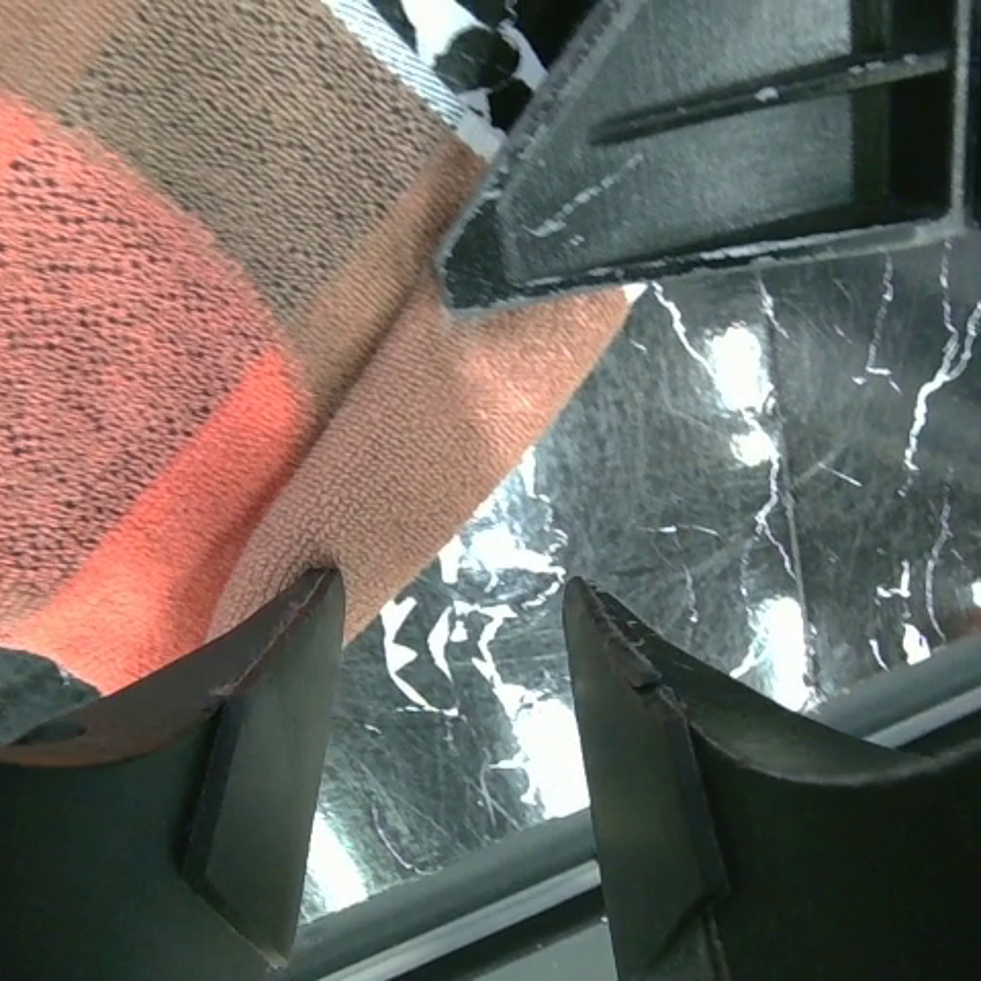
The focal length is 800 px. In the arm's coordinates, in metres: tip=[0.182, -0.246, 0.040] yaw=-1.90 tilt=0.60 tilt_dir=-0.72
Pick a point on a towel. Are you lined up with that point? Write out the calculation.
Towel: at (139, 366)
Spot straight below the gripper: (417, 539)
Error right in the image ≈ -0.052 m
Error up in the image ≈ 0.044 m
Image right, in the arm's axes = (cos(yaw), sin(yaw)) = (cos(-1.90), sin(-1.90)) = (-0.323, -0.946)
Image up, in the arm's axes = (-sin(yaw), cos(yaw)) = (0.946, -0.323)
Move = error right × image right + error up × image up = -0.052 × (-0.323, -0.946) + 0.044 × (0.946, -0.323) = (0.058, 0.035) m
Goal = tip + move = (0.182, -0.246) + (0.058, 0.035) = (0.240, -0.211) m
Length of the move = √(0.058² + 0.035²) = 0.068 m
Lined up (within 0.02 m)? 0.068 ≥ 0.02, so no
